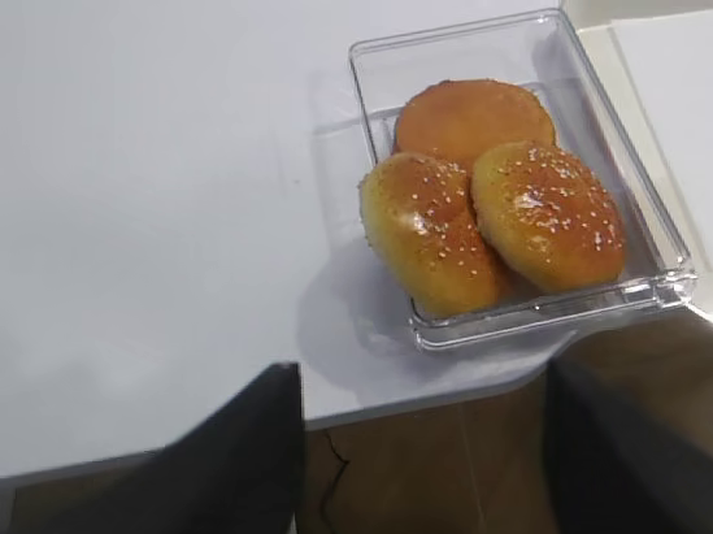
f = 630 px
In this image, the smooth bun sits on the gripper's right.
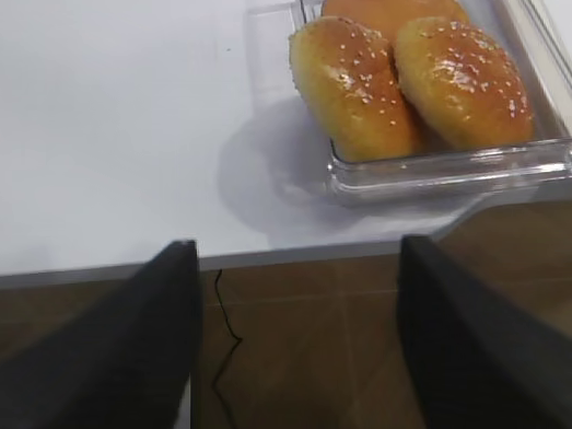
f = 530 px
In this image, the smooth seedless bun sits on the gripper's right.
